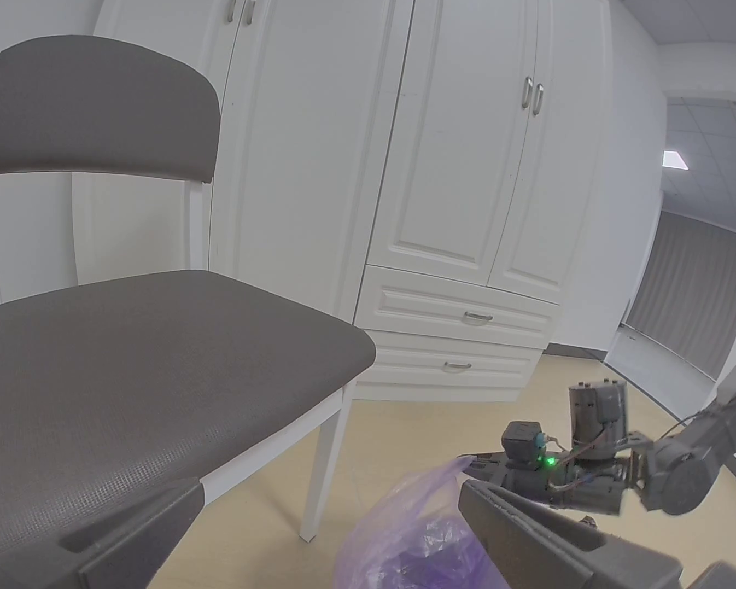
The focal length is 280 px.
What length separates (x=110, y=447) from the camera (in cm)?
9.2

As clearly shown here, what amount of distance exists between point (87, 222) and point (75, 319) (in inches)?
22.39

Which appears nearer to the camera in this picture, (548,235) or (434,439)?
(434,439)

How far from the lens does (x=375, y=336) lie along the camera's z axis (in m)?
0.83

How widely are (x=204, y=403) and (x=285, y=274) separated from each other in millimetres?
584

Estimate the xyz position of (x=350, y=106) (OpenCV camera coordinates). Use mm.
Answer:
(-30, -449, 628)

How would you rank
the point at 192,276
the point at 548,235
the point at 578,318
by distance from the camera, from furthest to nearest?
1. the point at 578,318
2. the point at 548,235
3. the point at 192,276

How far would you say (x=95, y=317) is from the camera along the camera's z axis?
0.669 ft

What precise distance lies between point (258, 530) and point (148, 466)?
479mm

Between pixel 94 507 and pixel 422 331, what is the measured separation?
84.4cm

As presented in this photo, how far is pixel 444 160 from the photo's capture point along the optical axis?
2.382 ft

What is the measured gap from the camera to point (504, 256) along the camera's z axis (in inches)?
33.88

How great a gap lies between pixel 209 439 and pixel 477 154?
0.86m

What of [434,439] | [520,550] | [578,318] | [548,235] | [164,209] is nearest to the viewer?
[520,550]

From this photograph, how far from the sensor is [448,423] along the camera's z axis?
881 millimetres

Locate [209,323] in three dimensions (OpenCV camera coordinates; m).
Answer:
(-0.155, 0.025, 0.251)

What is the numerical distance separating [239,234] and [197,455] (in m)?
0.62

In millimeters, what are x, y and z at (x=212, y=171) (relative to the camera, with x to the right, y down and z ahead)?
(-263, -225, 441)

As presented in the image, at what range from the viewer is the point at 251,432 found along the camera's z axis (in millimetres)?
148

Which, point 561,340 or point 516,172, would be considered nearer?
point 516,172

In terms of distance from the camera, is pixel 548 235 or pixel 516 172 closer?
pixel 516 172

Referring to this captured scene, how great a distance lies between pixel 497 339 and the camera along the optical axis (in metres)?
0.94

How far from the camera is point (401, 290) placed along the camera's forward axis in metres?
0.80
